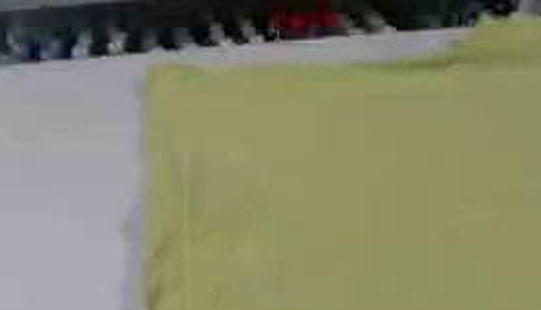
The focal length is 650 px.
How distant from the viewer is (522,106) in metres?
0.50

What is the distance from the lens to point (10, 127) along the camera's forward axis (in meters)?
0.49

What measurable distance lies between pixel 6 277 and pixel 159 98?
0.23 metres

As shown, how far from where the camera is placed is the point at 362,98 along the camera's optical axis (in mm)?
514

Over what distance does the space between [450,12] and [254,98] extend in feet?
3.11

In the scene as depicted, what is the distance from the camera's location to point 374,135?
456mm

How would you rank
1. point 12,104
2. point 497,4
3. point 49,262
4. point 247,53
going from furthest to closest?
point 497,4, point 247,53, point 12,104, point 49,262

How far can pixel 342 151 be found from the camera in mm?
436

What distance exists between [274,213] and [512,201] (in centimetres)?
13.7

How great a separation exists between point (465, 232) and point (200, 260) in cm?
14.2

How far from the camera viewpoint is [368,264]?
321 mm

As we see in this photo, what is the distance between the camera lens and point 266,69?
0.58 metres

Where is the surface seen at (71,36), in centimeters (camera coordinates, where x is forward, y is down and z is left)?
(145.4, -26.0, 44.3)

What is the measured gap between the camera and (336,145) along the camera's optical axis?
17.50 inches

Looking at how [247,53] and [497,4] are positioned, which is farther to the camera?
[497,4]

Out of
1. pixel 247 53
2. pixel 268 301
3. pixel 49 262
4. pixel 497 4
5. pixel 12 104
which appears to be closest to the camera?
pixel 268 301

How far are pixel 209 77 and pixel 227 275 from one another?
280mm

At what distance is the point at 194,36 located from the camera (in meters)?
1.47

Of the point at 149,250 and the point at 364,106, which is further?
the point at 364,106

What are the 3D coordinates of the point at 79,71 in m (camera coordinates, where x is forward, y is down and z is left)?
(0.607, -0.077, 0.179)

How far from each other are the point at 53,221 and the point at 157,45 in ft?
3.55

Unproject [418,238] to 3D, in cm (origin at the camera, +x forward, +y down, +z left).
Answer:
(34.1, 4.5, -7.8)
